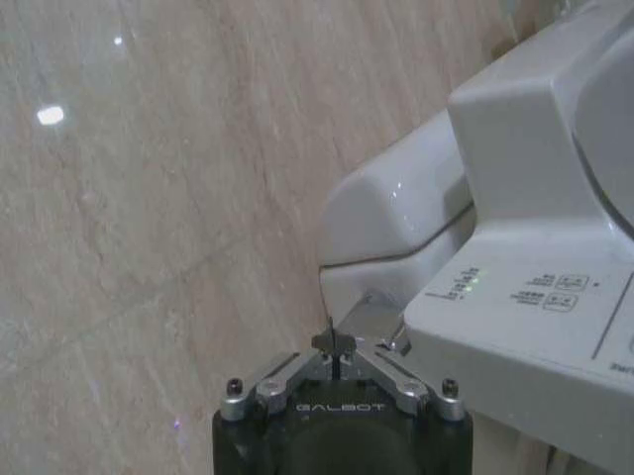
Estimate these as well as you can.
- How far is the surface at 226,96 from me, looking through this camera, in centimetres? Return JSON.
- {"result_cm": 37.2}
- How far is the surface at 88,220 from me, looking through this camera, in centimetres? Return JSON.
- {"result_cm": 28.4}
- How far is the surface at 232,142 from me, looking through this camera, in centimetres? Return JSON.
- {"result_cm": 36.5}
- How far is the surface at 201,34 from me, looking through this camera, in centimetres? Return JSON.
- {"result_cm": 36.9}
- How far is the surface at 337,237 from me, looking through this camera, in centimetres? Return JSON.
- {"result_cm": 37.8}
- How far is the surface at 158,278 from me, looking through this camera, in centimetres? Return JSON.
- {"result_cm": 30.2}
